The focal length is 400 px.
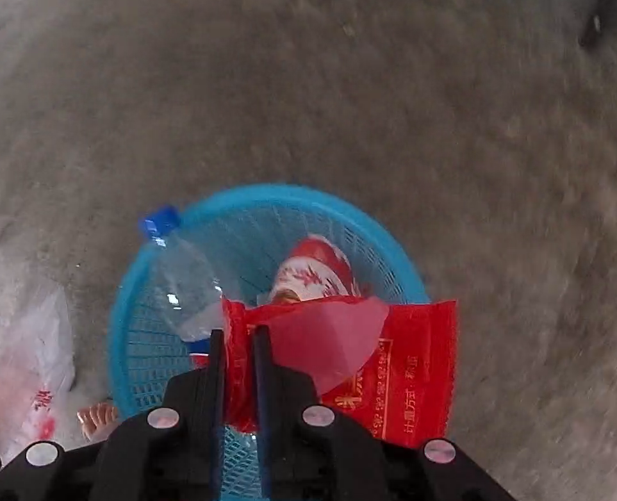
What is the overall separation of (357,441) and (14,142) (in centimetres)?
94.2

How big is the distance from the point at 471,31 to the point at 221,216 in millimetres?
532

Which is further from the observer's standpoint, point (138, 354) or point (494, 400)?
point (494, 400)

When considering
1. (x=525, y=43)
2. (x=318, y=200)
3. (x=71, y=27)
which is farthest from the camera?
(x=71, y=27)

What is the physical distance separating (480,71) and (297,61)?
0.290m

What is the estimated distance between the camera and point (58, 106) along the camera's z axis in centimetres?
67.4

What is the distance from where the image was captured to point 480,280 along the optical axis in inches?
17.96

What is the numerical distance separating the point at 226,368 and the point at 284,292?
18.2cm

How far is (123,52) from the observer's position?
0.668m

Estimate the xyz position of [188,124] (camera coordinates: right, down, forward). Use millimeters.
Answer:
(-187, -203, 588)

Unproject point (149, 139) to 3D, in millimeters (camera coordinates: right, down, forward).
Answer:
(-258, -185, 595)

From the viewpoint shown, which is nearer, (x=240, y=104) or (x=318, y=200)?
(x=318, y=200)

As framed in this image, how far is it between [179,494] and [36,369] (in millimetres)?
63

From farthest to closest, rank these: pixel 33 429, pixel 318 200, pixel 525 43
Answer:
pixel 525 43
pixel 318 200
pixel 33 429

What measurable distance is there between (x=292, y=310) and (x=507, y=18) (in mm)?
677

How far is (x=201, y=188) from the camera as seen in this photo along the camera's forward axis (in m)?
0.554

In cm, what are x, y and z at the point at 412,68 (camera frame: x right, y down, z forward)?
(16.7, -27.0, 53.8)

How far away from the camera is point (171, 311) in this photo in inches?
12.04

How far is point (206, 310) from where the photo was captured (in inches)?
11.40

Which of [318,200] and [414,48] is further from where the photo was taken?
[414,48]

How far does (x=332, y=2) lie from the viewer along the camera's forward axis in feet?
1.960

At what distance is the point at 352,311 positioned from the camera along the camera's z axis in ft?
0.431

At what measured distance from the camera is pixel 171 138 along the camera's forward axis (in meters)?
0.587
